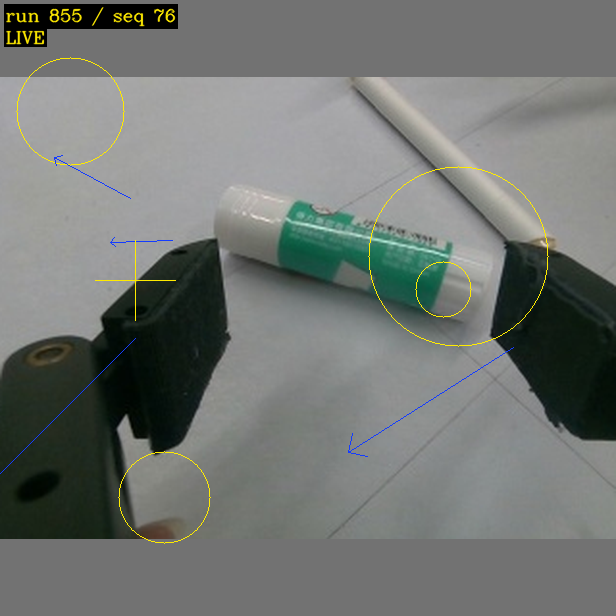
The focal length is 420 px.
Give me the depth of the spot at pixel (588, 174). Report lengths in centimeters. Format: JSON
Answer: {"result_cm": 18.8}
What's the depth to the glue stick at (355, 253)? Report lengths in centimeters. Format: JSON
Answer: {"result_cm": 13.9}
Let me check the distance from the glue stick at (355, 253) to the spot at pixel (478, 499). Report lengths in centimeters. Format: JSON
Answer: {"result_cm": 8.3}
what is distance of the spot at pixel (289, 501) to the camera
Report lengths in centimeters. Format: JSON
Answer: {"result_cm": 11.9}
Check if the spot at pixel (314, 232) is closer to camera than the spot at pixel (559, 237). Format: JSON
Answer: {"result": true}
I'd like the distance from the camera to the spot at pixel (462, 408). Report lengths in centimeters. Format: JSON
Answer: {"result_cm": 13.1}
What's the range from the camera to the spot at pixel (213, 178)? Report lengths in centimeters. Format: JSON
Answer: {"result_cm": 19.3}
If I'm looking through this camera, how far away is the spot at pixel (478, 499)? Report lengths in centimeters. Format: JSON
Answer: {"result_cm": 11.6}
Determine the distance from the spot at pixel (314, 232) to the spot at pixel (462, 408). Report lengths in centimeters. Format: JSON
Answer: {"result_cm": 7.6}
